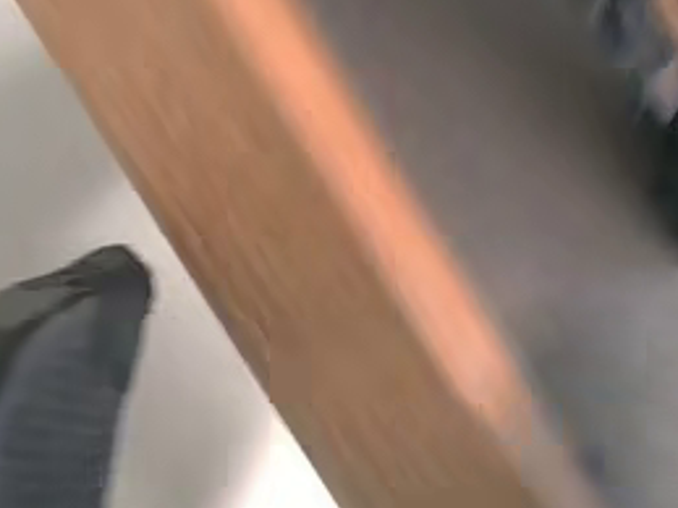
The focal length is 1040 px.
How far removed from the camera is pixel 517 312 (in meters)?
0.101

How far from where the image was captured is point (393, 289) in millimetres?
87

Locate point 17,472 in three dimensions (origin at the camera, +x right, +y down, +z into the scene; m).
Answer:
(-0.022, 0.015, 0.074)

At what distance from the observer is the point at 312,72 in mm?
91

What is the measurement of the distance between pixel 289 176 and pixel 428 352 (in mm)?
19

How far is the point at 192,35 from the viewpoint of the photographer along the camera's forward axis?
0.090 m

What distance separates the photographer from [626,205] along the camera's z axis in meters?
0.142

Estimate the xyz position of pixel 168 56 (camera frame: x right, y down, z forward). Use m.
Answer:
(-0.015, -0.018, 0.092)

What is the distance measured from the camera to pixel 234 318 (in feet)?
0.319

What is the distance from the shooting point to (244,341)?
0.320ft

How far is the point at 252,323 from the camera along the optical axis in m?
0.096

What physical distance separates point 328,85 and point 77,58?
0.079 ft

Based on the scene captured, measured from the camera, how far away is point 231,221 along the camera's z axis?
0.309 feet

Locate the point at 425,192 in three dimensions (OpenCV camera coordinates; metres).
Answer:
(0.008, -0.006, 0.098)
